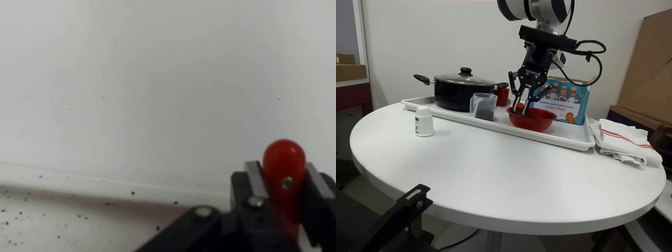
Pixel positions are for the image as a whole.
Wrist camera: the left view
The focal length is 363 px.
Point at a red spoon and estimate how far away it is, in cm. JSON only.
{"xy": [285, 159], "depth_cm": 15.4}
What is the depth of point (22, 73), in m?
0.236
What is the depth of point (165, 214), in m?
0.232
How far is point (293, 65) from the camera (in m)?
0.266
